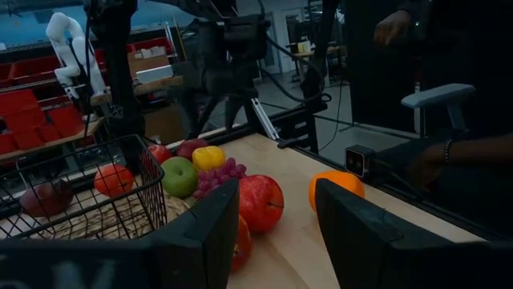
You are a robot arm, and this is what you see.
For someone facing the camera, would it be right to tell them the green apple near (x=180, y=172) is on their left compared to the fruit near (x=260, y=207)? No
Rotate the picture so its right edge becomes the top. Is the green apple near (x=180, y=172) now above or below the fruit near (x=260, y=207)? Below
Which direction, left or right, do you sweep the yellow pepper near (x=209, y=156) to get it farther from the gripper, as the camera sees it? Left
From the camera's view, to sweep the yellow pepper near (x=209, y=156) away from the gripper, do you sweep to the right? No
